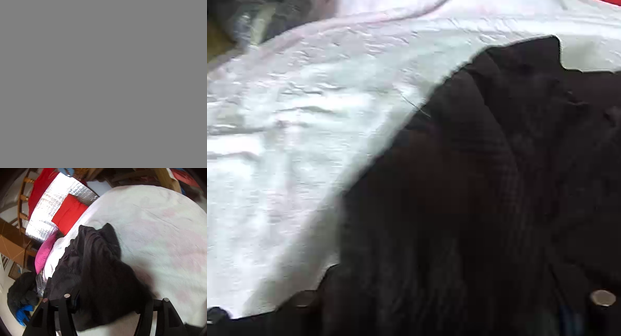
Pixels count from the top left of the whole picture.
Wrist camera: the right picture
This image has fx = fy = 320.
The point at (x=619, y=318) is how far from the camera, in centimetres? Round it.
about 6 cm
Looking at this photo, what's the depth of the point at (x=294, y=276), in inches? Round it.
about 7 in
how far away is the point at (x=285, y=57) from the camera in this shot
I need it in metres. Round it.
about 0.44 m
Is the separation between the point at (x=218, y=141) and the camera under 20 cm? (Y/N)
N
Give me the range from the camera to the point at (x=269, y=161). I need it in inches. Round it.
about 11 in
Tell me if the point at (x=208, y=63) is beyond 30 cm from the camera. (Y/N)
Y
